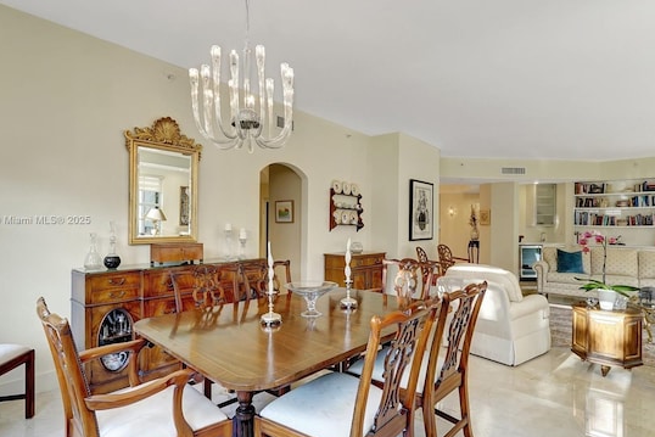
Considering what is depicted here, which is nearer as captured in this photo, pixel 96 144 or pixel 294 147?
pixel 96 144

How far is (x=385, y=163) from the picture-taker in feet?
19.7

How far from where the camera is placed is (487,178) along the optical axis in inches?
316

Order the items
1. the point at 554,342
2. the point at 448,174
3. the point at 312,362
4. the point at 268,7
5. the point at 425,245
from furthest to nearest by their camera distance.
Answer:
the point at 448,174 > the point at 425,245 > the point at 554,342 > the point at 268,7 > the point at 312,362

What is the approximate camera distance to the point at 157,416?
1534mm

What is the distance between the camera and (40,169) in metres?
2.85

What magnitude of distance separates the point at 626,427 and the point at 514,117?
394 centimetres

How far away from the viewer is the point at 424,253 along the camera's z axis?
6.18 metres

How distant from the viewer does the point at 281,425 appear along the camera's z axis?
1548mm

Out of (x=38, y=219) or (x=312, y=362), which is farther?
(x=38, y=219)

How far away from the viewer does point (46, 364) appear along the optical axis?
2.87 metres

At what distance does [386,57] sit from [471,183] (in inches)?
246

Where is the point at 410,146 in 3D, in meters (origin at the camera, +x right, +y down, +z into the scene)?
(1.39, -1.20, 6.17)

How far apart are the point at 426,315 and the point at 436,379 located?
671mm

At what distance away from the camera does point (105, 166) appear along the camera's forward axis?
10.4 feet

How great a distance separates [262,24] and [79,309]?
2602mm

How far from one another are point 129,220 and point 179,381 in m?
2.33

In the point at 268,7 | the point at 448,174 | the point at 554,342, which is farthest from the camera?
the point at 448,174

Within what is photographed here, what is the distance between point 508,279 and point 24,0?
15.0ft

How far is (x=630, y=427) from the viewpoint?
2426 mm

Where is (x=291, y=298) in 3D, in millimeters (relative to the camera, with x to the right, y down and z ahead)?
(-274, 614, 2798)

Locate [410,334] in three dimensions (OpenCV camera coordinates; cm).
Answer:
(34, 48, 152)
